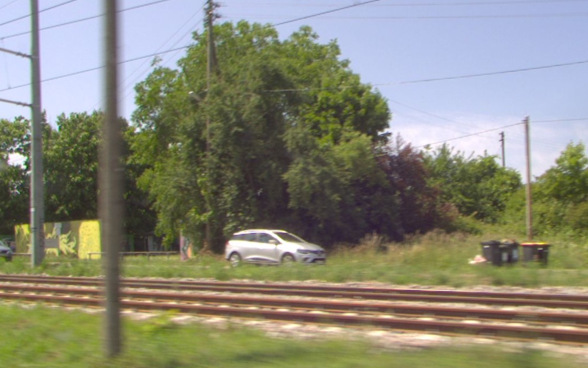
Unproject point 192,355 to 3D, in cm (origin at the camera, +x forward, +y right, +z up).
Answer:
(598, -106, -173)

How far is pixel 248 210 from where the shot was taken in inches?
1016

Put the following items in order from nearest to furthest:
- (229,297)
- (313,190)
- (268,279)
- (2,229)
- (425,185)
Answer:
(229,297) → (268,279) → (313,190) → (425,185) → (2,229)

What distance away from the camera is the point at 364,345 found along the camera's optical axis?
5.69m

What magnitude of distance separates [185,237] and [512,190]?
2341 cm

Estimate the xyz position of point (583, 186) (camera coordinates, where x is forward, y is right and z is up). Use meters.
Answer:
(32.93, 17.36, -0.07)

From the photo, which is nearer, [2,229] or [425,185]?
[425,185]

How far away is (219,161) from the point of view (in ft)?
88.0

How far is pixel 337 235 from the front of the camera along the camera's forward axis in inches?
1027

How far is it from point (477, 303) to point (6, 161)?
61014mm

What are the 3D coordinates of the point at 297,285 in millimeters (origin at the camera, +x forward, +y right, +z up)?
(13764, 101, -2376)

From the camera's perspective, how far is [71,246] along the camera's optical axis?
4803 cm

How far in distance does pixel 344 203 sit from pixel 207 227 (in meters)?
6.49

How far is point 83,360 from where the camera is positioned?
20.5 ft

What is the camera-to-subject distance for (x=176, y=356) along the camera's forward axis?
593 centimetres

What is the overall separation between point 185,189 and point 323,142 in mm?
7177

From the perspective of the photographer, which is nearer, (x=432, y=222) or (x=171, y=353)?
(x=171, y=353)

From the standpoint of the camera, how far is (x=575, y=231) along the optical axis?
3061cm

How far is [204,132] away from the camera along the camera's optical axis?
2656 cm

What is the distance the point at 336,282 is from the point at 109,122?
854 cm

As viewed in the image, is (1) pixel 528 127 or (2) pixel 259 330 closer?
(2) pixel 259 330

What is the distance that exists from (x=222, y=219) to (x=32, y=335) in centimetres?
1912

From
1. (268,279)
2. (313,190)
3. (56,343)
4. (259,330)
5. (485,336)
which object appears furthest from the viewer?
(313,190)
